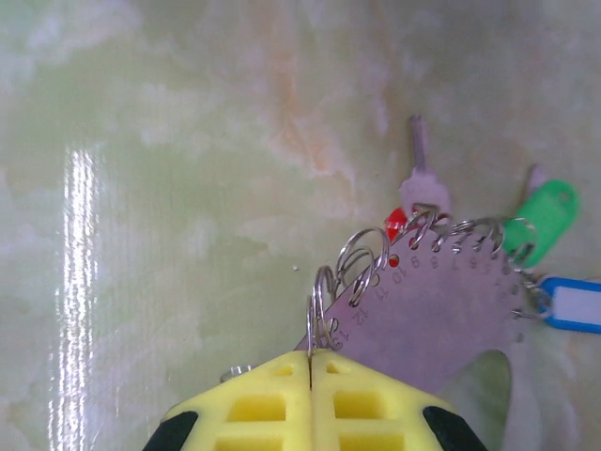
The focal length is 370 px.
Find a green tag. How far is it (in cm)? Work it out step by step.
Location: (551, 209)
Opposite edges: (524, 204), (558, 237)
Size in the image = √((558 − 524)² + (237 − 204)²) = 47 px
Real size ≈ 2.0 cm
Distance from the camera = focal length × real size ÷ size in the image = 370 × 2.0 ÷ 47 = 15.7 cm
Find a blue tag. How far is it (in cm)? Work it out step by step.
Location: (575, 298)
Opposite edges: (570, 279), (570, 330)
Size in the image = 330 − 279 = 51 px
Real size ≈ 2.2 cm
Distance from the camera = focal length × real size ÷ size in the image = 370 × 2.2 ÷ 51 = 16.0 cm
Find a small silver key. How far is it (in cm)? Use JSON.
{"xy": [420, 188], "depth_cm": 16.1}
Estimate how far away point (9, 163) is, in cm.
13.7
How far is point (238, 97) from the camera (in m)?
0.16
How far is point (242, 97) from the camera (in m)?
0.16
